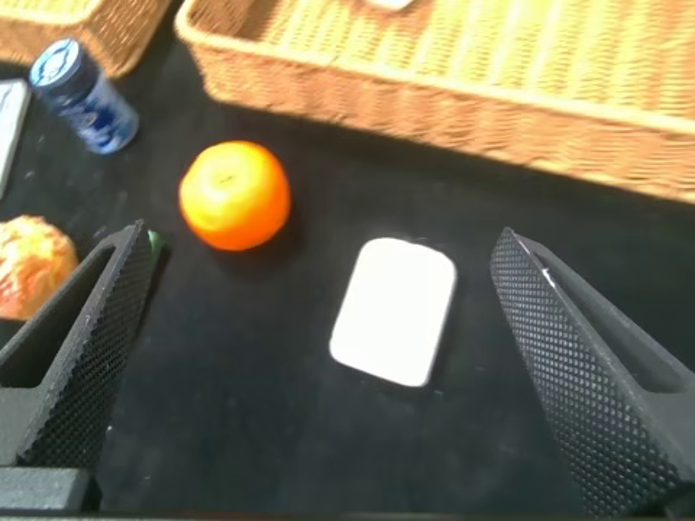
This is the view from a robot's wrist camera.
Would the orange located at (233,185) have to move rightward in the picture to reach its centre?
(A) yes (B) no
A
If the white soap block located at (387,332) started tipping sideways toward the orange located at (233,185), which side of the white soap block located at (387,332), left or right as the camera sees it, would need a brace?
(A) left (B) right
A
